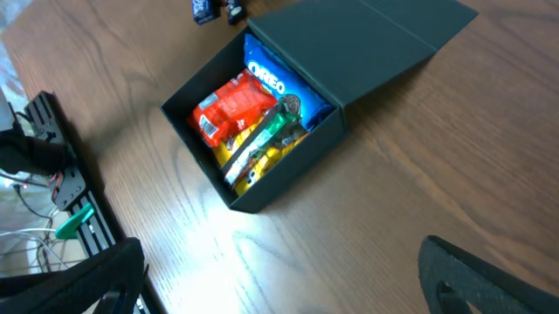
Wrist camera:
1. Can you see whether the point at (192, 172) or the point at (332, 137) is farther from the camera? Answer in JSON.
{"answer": "point at (192, 172)"}
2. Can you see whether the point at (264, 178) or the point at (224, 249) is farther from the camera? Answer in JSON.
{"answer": "point at (224, 249)"}
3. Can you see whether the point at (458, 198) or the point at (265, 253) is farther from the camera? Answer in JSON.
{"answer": "point at (265, 253)"}
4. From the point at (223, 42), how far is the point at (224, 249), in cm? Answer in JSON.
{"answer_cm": 36.2}
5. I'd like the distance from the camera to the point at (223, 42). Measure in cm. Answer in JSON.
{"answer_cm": 51.8}
